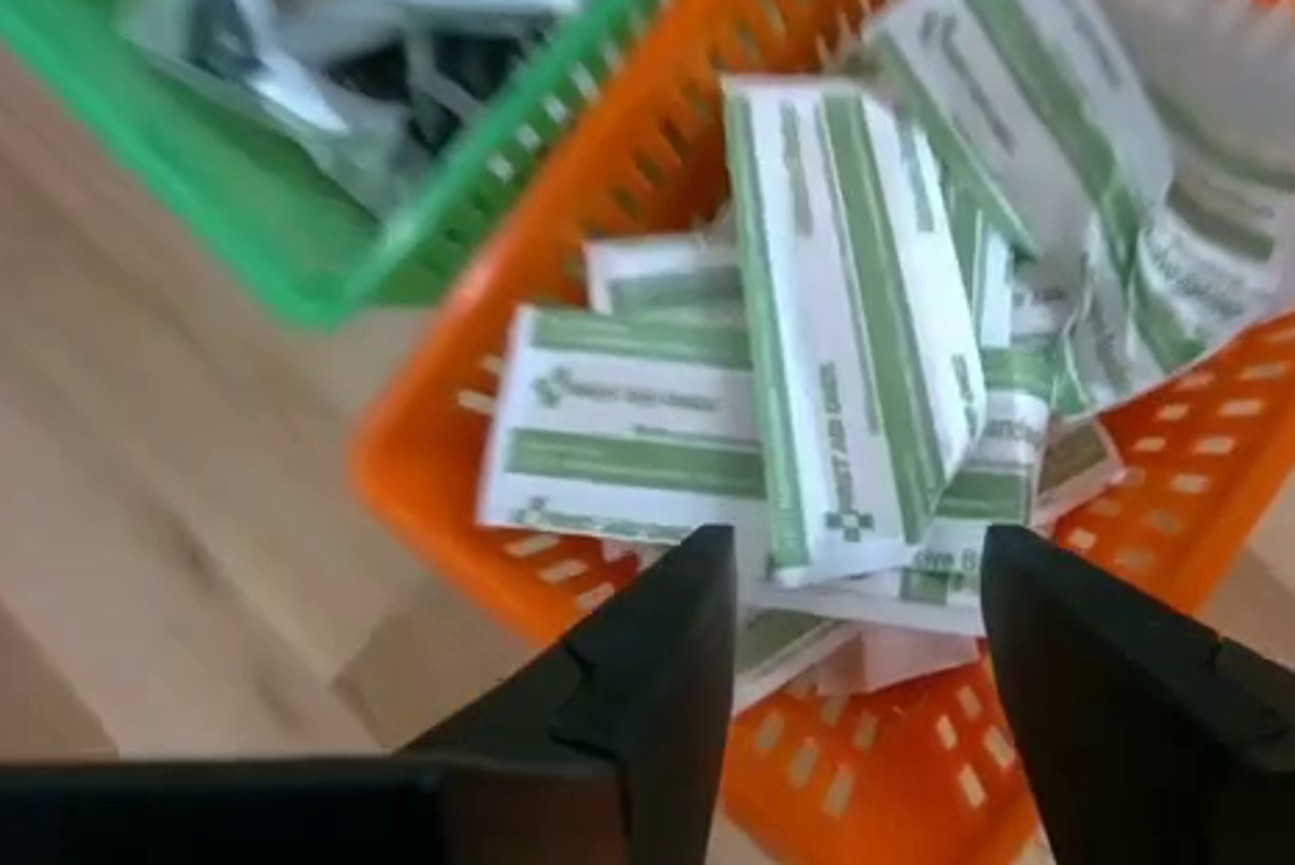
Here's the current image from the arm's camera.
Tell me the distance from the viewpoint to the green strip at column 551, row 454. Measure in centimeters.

Close to 13.5 cm.

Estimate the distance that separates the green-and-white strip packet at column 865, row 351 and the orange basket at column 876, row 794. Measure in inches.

About 2.7 in apart.

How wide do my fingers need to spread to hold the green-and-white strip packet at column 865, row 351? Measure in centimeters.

Around 3.3 cm, I'd say.

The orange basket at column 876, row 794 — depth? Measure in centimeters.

The camera is 13.7 cm from the orange basket at column 876, row 794.

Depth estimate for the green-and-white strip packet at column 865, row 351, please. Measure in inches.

It's about 5.2 in away.

